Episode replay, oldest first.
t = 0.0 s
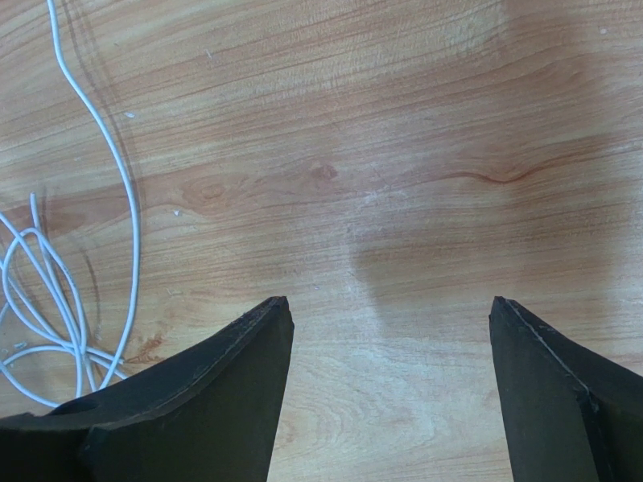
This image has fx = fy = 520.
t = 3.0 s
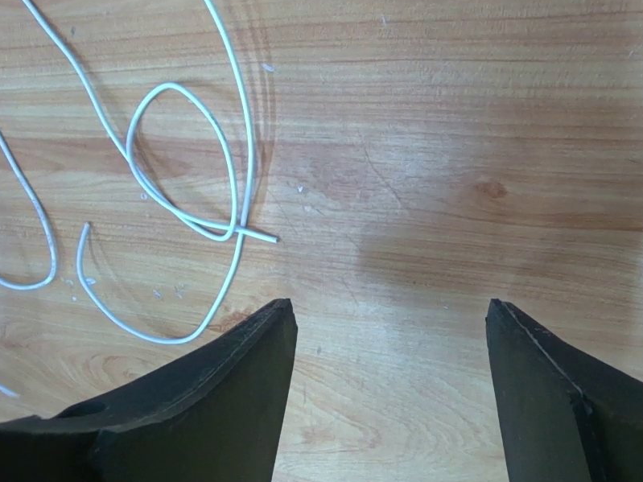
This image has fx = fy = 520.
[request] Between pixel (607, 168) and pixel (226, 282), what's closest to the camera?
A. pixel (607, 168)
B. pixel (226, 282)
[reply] A
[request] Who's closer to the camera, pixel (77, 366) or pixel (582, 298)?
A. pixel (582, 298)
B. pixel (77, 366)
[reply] A
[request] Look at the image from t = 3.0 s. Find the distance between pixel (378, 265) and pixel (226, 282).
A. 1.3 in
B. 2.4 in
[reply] B
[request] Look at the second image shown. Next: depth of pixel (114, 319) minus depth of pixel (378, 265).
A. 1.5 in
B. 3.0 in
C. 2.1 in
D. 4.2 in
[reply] C
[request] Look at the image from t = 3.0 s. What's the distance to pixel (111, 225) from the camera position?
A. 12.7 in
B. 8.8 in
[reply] B
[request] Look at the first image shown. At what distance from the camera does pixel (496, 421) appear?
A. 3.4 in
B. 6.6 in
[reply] B
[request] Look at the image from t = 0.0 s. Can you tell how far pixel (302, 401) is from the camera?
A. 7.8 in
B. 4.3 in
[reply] A
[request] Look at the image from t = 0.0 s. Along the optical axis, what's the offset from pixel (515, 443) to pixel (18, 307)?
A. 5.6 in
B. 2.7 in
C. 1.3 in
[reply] A
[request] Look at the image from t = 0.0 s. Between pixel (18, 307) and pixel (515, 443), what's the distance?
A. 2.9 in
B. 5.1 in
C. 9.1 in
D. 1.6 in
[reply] C
